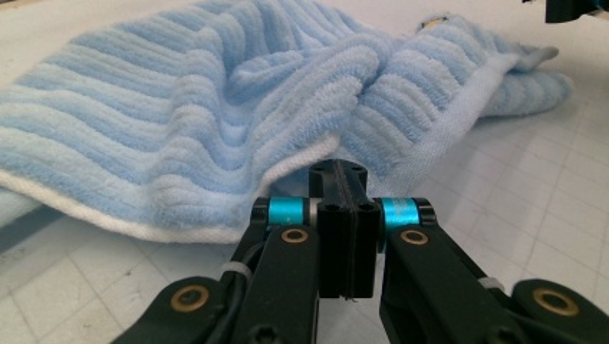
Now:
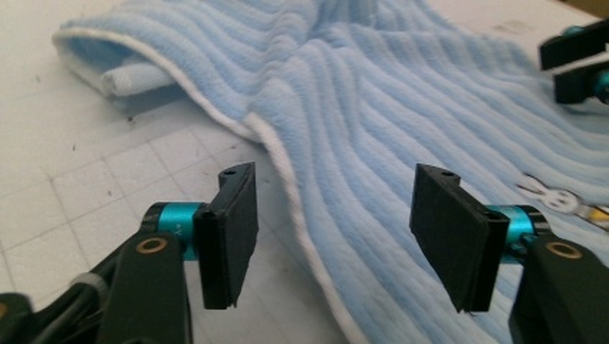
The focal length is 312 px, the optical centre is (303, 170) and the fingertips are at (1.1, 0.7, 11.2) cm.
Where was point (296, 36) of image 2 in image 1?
[200, 101]
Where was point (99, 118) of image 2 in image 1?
out of view
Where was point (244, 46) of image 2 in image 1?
[144, 124]
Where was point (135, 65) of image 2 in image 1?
out of view
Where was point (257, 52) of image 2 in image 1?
[160, 126]
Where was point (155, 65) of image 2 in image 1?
[10, 191]
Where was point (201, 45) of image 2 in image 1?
[80, 143]
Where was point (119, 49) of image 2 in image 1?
out of view
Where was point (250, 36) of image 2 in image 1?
[152, 107]
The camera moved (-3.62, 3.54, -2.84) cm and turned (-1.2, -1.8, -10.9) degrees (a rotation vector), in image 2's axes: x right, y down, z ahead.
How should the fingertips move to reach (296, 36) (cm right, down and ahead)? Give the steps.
Match in image 1: (200, 101)
Lens distortion: small
With the camera's turn undone = (200, 101) rotated by (1.2, 1.8, 10.9) degrees = (226, 78)
Disparity in x = 226 - 296 = -70 px
Pixels from centre = 226 - 303 = -77 px
Depth = (focal length * move right - pixels from centre * move ahead) / disparity = (312 * (-3.62) - (-77) * (-2.84)) / (-70) = (-1129.44 - 218.68) / (-70) = -1348.12 / (-70) = 19.3 cm
Right of the camera = (x - centre x) * depth / focal length = (296 - 303) * 19.3 / 312 = -0.4 cm
Down from the camera = (y - centre y) * depth / focal length = (36 - 170) * 19.3 / 312 = -8.3 cm
Offset = (right, down, depth) - fingertips = (-0.4, -8.3, 19.3) - (1.1, 0.7, 11.2) = (-1.5, -9.0, 8.1) cm
Between the fingers? no
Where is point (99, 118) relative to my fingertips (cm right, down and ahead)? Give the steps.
Match in image 1: out of view, so can't triangulate
Depth by eye ≈ 15.0 cm
Right of the camera = (x - centre x) * depth / focal length = (99 - 303) * 15.0 / 312 = -9.8 cm
Down from the camera = (y - centre y) * depth / focal length = (118 - 170) * 15.0 / 312 = -2.5 cm
Offset = (right, down, depth) - fingertips = (-9.8, -2.5, 15.0) - (1.1, 0.7, 11.2) = (-10.9, -3.2, 3.8) cm
Between the fingers? no
